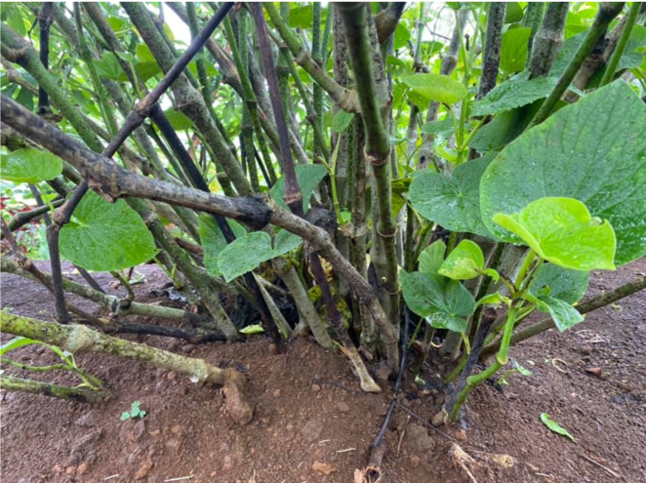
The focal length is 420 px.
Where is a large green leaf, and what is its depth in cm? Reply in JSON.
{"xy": [563, 233], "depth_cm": 41.7}
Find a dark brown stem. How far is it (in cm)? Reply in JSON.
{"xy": [217, 218], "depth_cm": 73.1}
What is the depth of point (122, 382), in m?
0.98
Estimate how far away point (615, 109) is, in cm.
46.6
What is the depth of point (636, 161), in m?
0.47
